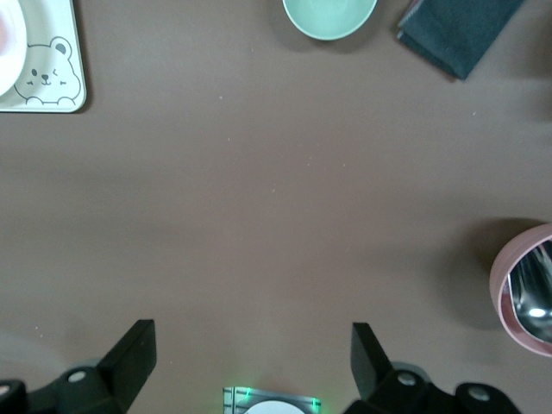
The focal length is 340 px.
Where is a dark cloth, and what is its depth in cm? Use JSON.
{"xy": [461, 34], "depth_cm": 44.0}
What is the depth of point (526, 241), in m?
0.446
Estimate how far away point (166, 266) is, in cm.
60.3
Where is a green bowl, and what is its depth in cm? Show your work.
Pixel: (330, 18)
Edge pixels: (290, 20), (366, 20)
Apparent span = 366 - 290 = 76 px
Actual span ≈ 9.8 cm
Depth = focal length * actual span / apparent span = 340 * 9.8 / 76 = 43.8 cm
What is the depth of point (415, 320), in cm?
57.6
